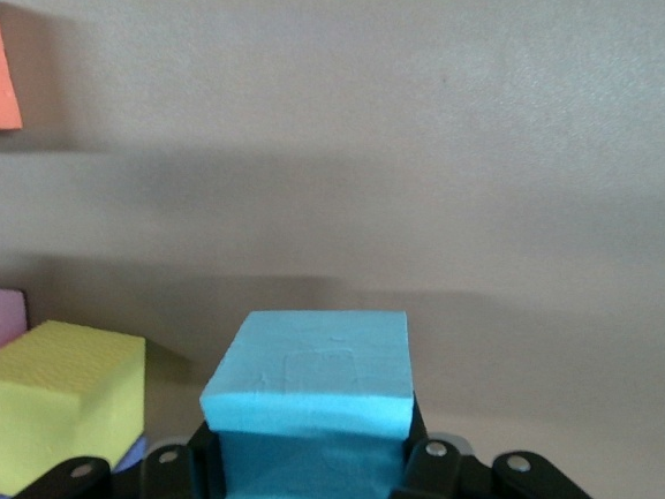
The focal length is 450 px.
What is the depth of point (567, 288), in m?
0.229
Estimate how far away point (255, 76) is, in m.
0.215
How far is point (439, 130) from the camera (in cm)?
21.4
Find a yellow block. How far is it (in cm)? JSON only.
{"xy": [60, 394], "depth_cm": 19.9}
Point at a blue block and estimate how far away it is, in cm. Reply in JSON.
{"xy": [305, 400], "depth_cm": 11.8}
